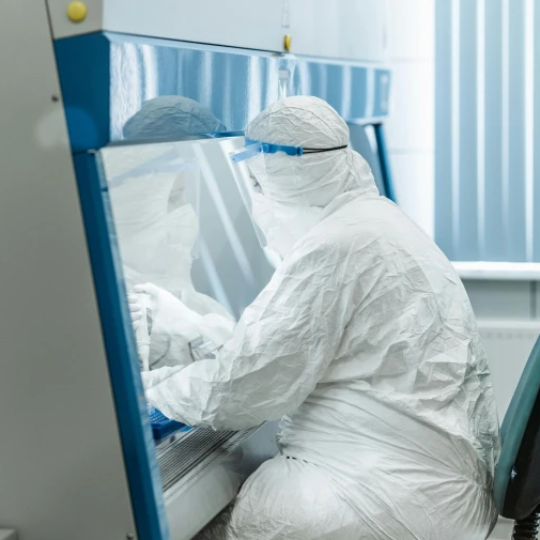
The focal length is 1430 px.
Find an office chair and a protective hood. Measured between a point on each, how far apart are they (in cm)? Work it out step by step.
Office chair: at (538, 427), depth ≈ 277.1 cm
Protective hood: at (302, 173), depth ≈ 294.0 cm
Gap across the image ≈ 67.3 cm
Depth gap = 294.0 - 277.1 = 16.9 cm
Total distance = √(gap across the image² + depth gap²) = √(67.3² + 16.9²) = 69.4 cm
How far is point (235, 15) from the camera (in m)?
2.682
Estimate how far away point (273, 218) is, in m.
3.057
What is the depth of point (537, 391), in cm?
277.6
